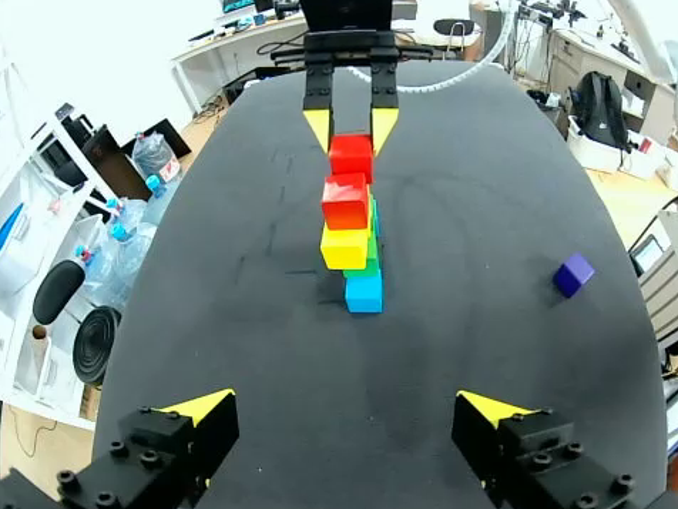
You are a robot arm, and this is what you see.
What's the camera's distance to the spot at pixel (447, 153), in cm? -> Roughly 39.9 centimeters.
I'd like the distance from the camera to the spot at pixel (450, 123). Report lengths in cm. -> I'd say 44.6 centimeters.
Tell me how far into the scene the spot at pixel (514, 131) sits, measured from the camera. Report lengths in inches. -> It's about 16.4 inches away.
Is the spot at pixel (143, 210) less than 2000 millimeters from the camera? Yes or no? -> Yes
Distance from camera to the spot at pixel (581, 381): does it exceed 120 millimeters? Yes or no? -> Yes
